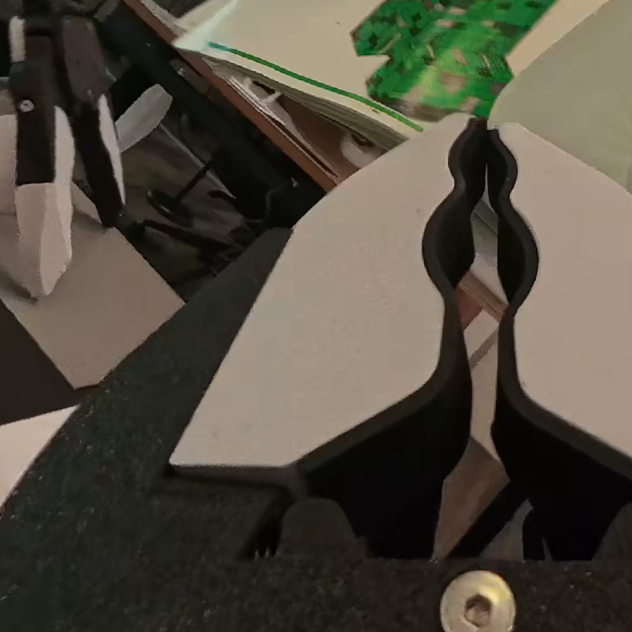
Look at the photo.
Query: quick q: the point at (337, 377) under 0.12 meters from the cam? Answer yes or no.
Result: yes
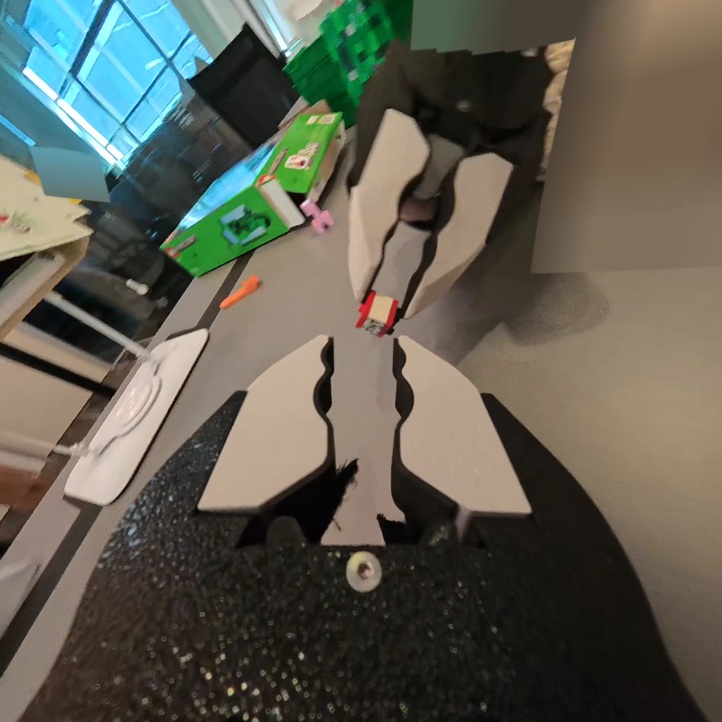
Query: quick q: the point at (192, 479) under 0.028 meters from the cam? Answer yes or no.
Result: no
